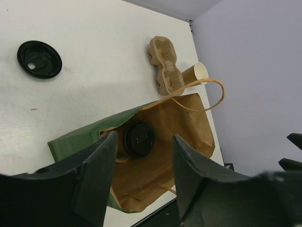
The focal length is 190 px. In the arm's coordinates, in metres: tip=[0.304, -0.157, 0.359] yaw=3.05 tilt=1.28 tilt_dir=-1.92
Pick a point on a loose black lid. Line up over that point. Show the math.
Loose black lid: at (40, 58)
Going straight down, the gripper lands at: (47, 157)
Error right in the picture ~ -0.052 m
Error up in the picture ~ 0.220 m
Picture right, in the arm's axes = (cos(yaw), sin(yaw)) = (cos(3.05), sin(3.05)) = (-0.996, 0.091)
Picture up, in the arm's axes = (-sin(yaw), cos(yaw)) = (-0.091, -0.996)
Move = error right * picture right + error up * picture up = -0.052 * (-0.996, 0.091) + 0.220 * (-0.091, -0.996) = (0.032, -0.224) m
Target = tip + move = (0.304, -0.157) + (0.032, -0.224) = (0.336, -0.381) m
Distance to move = sqrt(0.032**2 + (-0.224)**2) = 0.226 m
Lined up to begin with (within 0.02 m)? 0.226 >= 0.02, so no
